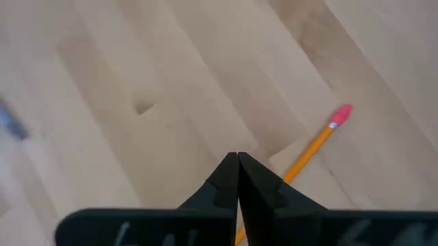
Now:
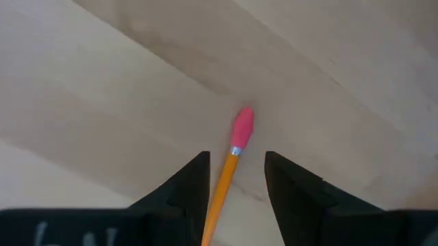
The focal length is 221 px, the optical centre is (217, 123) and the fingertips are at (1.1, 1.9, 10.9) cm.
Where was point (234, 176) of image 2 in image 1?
[321, 146]
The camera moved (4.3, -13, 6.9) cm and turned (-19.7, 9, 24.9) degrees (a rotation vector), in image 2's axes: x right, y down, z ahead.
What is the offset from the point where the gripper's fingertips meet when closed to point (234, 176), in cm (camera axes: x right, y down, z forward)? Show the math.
Same point in image 1: (321, 146)
Lens distortion: small
Without the rotation = (321, 146) rotated by (19.7, -9, -24.9) degrees = (270, 33)
Shift in y = 33 − 176 = -143 px
Pixels from centre = 33 − 123 = -90 px
Depth = (focal length × move down − pixels from centre × move ahead) ÷ shift = (221 × (-13) − (-90) × 6.9) ÷ (-143) = (-2873 − (-621)) ÷ (-143) = -2252 ÷ (-143) = 15.7 cm
Right of the camera = (x − centre x) × depth ÷ focal length = (234 − 217) × 15.7 ÷ 221 = 1.2 cm
Down from the camera = (y − centre y) × depth ÷ focal length = (176 − 123) × 15.7 ÷ 221 = 3.8 cm
From the fingertips = (right, down, depth) − fingertips = (1.2, 3.8, 15.7) − (1.1, 1.9, 10.9) = (0.1, 1.9, 4.8) cm
Is that point where the fingertips would close? no
